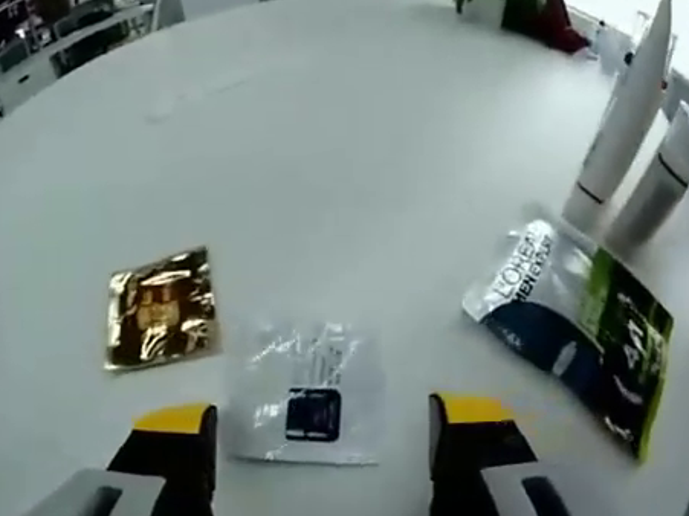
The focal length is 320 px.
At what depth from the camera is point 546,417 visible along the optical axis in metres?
0.120

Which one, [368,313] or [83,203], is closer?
[368,313]

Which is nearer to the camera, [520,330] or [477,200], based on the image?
[520,330]

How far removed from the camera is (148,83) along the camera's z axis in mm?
337

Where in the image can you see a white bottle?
[659,183]

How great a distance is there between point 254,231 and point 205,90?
0.761 feet

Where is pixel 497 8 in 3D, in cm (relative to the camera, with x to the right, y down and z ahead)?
(43.2, -65.6, 60.1)

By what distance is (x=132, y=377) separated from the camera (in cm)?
12.4

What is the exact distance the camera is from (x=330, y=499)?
0.102 metres

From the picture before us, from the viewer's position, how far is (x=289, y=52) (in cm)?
37.6

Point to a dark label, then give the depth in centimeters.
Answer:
(309, 412), 12.4 centimeters

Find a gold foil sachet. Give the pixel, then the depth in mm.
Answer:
(159, 309), 147 mm

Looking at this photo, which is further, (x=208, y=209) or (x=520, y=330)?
(x=208, y=209)

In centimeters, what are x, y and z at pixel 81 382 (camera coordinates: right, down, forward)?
(-13.3, 6.7, 11.7)

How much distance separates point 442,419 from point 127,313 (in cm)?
15.7

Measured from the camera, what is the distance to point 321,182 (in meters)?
0.207

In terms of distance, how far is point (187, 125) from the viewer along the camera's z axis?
0.255 meters

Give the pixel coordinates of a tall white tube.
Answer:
(622, 113)

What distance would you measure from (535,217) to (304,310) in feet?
0.543

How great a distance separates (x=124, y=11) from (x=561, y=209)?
276.3cm

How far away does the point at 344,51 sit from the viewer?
0.380 metres

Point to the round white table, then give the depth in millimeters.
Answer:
(321,129), 248 millimeters
